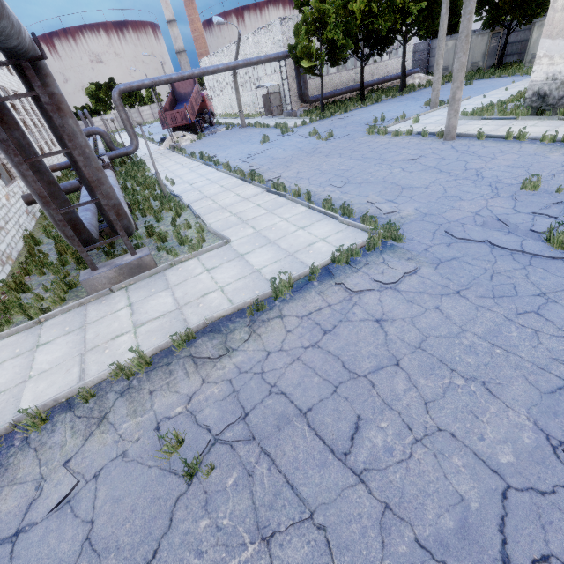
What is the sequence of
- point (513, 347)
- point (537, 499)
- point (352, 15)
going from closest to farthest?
point (537, 499) < point (513, 347) < point (352, 15)

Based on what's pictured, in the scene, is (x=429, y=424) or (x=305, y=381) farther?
(x=305, y=381)

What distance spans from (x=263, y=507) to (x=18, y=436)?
4.01m

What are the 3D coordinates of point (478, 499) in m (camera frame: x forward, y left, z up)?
(2.82, -1.96, -2.18)

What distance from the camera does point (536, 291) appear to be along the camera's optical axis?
482 centimetres

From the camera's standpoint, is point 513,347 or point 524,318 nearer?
point 513,347

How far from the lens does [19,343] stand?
20.9 feet

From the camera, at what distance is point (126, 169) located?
66.6 feet

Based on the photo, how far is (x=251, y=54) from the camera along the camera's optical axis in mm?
32500

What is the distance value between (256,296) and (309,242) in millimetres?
2523

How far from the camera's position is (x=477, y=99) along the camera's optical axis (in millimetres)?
18984

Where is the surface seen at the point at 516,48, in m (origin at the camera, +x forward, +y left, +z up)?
(29.50, -24.57, 24.38)

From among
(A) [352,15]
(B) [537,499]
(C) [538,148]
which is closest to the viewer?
(B) [537,499]

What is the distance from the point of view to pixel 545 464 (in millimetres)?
2941

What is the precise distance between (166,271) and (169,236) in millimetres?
2447

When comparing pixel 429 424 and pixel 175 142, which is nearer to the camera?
pixel 429 424

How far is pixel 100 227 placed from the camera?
1023 cm

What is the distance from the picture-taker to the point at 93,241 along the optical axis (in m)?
7.59

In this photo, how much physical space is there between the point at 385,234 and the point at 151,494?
656cm

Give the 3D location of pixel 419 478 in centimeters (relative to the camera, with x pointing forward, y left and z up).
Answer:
(304, -149, -212)

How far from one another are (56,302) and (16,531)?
5363 millimetres

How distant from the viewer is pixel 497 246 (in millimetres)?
5938

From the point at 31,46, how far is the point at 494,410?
9193 millimetres
